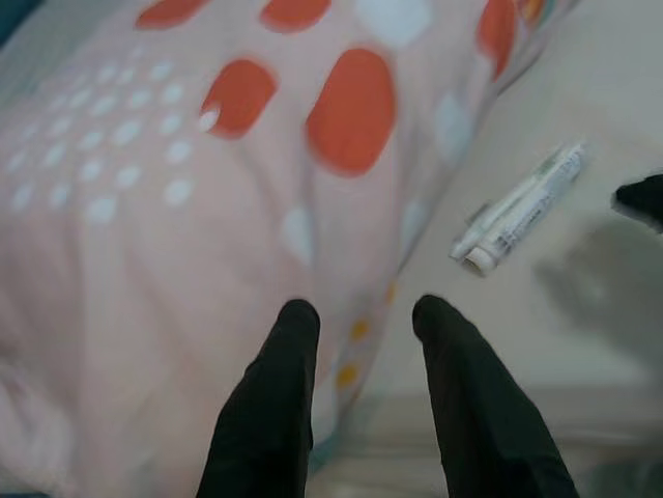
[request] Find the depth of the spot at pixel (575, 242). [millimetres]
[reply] 279 mm.
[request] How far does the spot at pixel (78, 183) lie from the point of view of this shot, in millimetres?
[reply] 193 mm.
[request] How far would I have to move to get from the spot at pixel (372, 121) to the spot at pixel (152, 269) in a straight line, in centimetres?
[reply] 12.4 cm.
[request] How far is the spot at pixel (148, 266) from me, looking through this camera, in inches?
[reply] 6.9 in.
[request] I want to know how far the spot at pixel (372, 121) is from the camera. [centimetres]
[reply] 21.0 cm.
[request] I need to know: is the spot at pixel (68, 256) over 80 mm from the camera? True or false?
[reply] True.
